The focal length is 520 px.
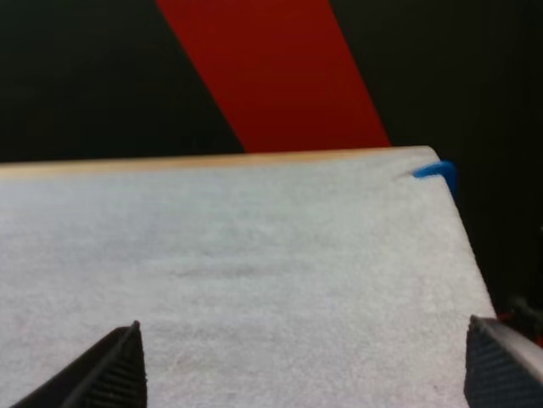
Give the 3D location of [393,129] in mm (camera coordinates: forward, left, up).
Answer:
(1052, -235, 167)

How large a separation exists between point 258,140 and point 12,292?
0.620 meters

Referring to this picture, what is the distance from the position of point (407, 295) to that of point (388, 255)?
0.062 metres

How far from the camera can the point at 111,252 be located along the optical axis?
61.1 cm

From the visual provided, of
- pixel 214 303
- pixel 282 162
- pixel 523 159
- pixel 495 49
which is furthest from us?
pixel 523 159

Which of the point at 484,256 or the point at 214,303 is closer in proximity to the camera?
the point at 214,303

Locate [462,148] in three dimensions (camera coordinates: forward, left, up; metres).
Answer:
(1.061, -0.378, 0.130)

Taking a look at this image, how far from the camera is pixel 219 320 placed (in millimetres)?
507

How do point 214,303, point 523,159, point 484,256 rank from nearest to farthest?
point 214,303 → point 523,159 → point 484,256

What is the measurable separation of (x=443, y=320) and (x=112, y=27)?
0.807 metres

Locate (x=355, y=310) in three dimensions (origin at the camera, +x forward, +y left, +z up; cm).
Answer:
(50.1, -7.5, -9.5)

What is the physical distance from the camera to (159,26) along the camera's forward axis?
96.5cm

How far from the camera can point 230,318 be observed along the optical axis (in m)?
0.508

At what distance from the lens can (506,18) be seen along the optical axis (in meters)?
0.916

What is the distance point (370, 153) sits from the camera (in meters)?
0.743

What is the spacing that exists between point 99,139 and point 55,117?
0.096 metres

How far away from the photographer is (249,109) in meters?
1.048

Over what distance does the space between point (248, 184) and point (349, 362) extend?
320 millimetres

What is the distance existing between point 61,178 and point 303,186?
0.361 metres

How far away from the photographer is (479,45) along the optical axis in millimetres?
946

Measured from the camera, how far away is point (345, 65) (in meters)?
0.985

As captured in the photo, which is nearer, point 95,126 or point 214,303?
point 214,303

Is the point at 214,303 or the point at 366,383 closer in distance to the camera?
the point at 366,383
